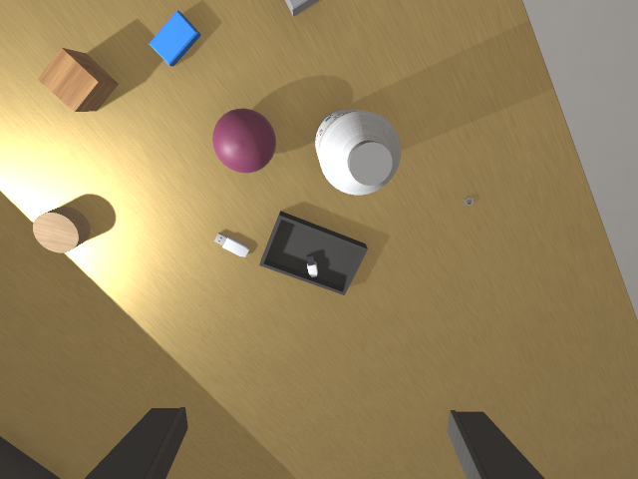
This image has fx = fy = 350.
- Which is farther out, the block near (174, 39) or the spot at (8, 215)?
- The spot at (8, 215)
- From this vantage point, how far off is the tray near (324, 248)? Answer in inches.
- Approximately 17.3 in
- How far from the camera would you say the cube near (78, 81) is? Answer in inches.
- Approximately 12.9 in
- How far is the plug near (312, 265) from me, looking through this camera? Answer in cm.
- Approximately 43.5 cm
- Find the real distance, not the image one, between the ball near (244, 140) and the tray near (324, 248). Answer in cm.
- Approximately 17.0 cm
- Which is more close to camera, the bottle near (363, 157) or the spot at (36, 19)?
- The bottle near (363, 157)
